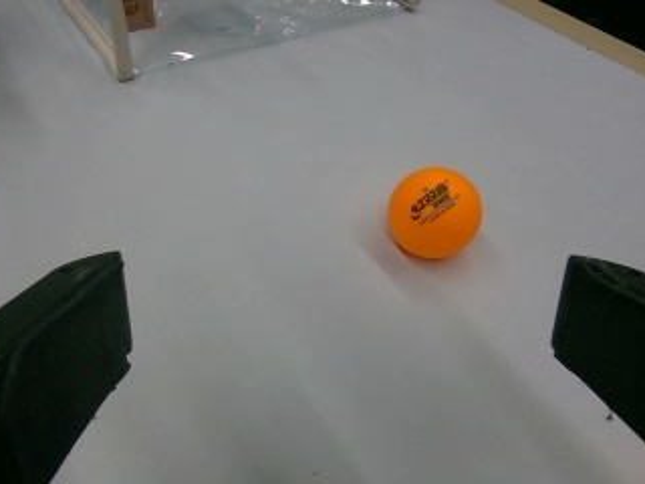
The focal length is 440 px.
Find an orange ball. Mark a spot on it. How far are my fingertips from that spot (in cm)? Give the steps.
Where the fingertips would meet: at (338, 267), depth ≈ 11.2 cm
Orange ball: at (436, 202), depth ≈ 17.5 cm
Forward = object depth - fingertip depth = 17.5 - 11.2 = 6.3 cm
Right of the fingertips ≈ 4.4 cm
Down from the fingertips ≈ -2.2 cm
Distance = √(forward² + right² + down²) = √(6.3² + 4.4² + (-2.2)²) = 8.0 cm
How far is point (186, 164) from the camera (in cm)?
22.8
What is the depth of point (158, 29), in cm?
31.7
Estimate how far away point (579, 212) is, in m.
0.227
